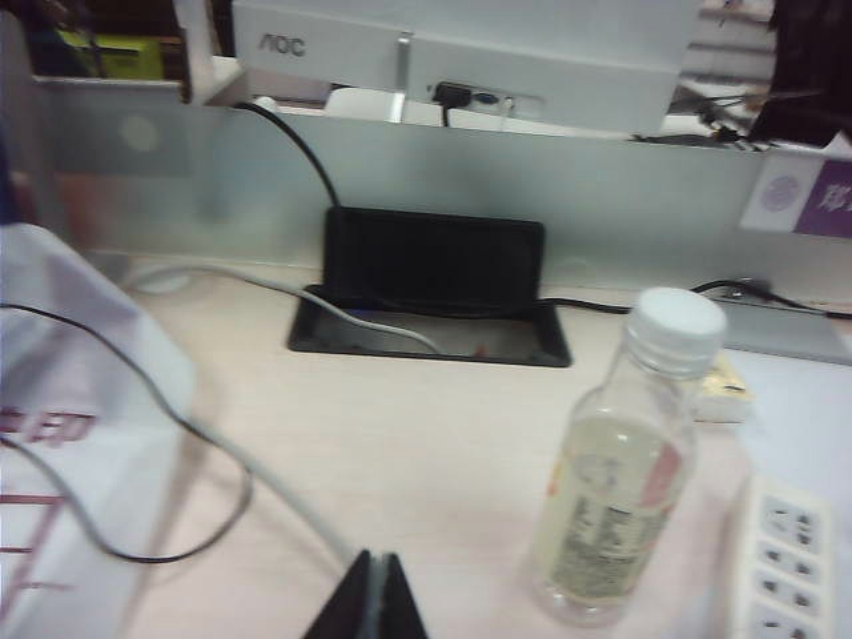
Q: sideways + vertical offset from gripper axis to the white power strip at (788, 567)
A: 8.4 in right, 8.6 in down
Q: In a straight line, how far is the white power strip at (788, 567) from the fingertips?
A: ~13.9 in
